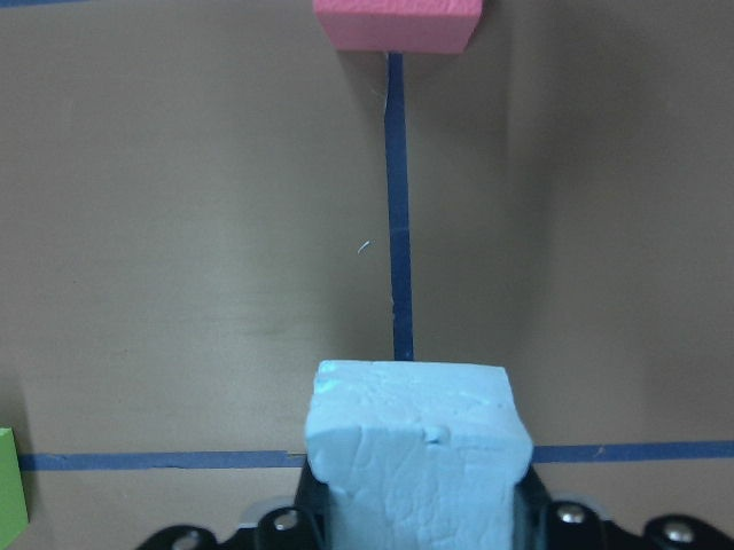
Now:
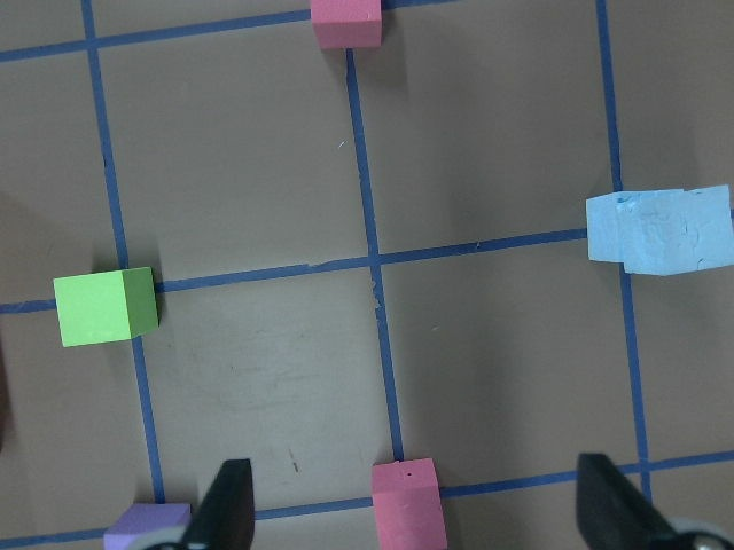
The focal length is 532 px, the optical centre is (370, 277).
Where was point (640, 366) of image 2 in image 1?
out of view
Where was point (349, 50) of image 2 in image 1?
[395, 58]
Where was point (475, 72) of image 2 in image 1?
[651, 124]
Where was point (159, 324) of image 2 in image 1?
[30, 522]
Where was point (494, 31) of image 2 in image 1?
[706, 39]
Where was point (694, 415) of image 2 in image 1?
out of view
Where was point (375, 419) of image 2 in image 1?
out of view
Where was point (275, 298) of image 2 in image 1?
[226, 501]
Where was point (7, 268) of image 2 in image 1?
out of view
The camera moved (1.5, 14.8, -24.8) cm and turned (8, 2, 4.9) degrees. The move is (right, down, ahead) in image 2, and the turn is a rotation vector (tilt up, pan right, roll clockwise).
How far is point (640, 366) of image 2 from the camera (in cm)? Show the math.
In image 1: out of view, so can't triangulate
Estimated depth ≈ 51.8 cm
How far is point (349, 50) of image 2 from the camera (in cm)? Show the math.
In image 1: (395, 58)
Lens distortion: small
With the camera's turn undone = (395, 58) rotated by (-8, -2, -4.9) degrees = (361, 140)
Disparity in y = 140 − 50 = 90 px
Pixels from centre = 140 − 277 = -137 px
Depth = (focal length × move down − pixels from centre × move ahead) ÷ disparity = (532 × 14.8 − (-137) × (-24.8)) ÷ 90 = (7873.6 − 3397.6) ÷ 90 = 4476 ÷ 90 = 49.7 cm
